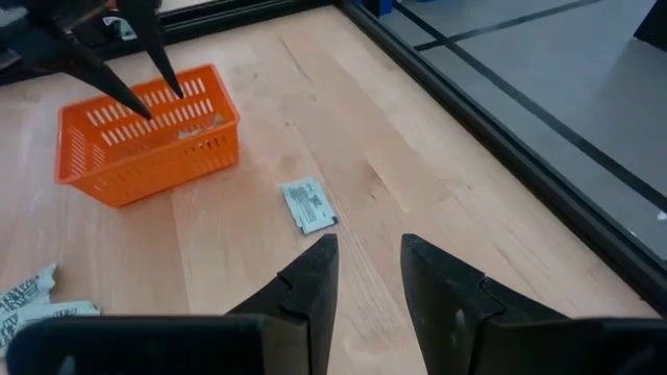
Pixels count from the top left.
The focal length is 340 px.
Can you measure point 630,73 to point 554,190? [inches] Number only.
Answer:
85.6
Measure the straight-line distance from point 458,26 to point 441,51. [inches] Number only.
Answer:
14.0
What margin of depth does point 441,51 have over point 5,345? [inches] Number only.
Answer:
71.4
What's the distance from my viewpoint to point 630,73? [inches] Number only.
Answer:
71.5
